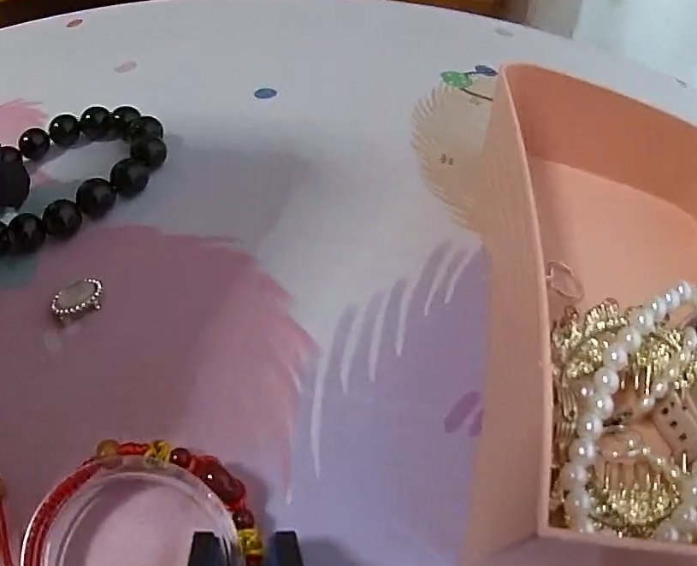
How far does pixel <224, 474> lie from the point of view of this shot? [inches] 4.8 in.
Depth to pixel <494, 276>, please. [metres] 0.167 m.
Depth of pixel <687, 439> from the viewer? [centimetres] 13.0 cm.
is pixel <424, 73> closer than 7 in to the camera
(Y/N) N.
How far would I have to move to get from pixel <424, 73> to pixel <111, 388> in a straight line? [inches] 8.6 in.
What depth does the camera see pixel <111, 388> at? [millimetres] 142 mm.
